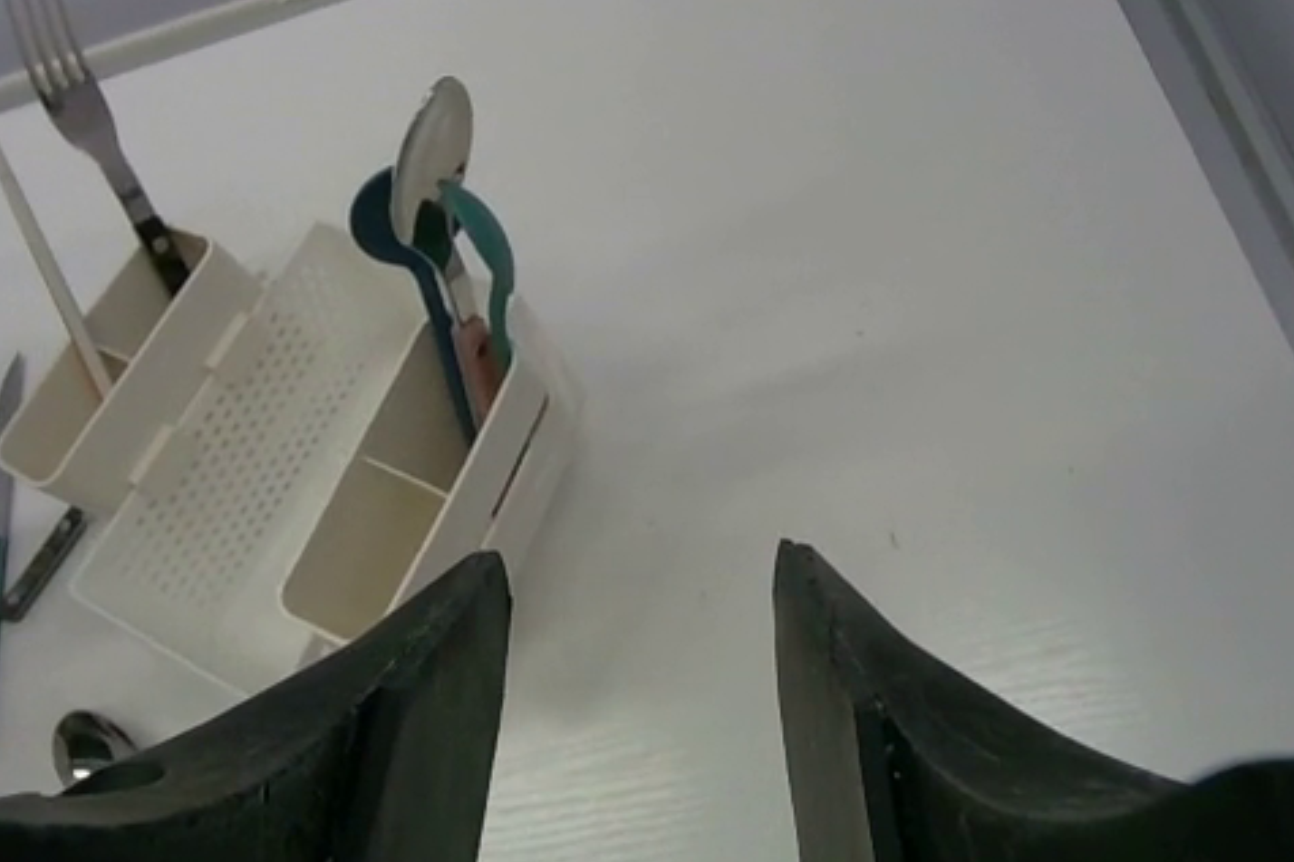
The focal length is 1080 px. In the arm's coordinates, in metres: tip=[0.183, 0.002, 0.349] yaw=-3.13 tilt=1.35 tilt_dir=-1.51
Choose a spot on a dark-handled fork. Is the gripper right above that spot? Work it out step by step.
Dark-handled fork: pixel (53, 55)
Spot straight below the gripper: (856, 832)
Error right in the picture ≈ -0.280 m
Error up in the picture ≈ 0.282 m
Picture right, in the arm's axes = (cos(yaw), sin(yaw)) = (cos(-3.13), sin(-3.13)) = (-1.000, -0.012)
Picture up, in the arm's axes = (-sin(yaw), cos(yaw)) = (0.012, -1.000)
Move = error right × picture right + error up × picture up = -0.280 × (-1.000, -0.012) + 0.282 × (0.012, -1.000) = (0.283, -0.279) m
New position = tip + move = (0.183, 0.002) + (0.283, -0.279) = (0.466, -0.277) m
Distance to move = √(0.283² + (-0.279)²) = 0.397 m
Lined up (within 0.02 m)? 0.397 ≥ 0.02, so no
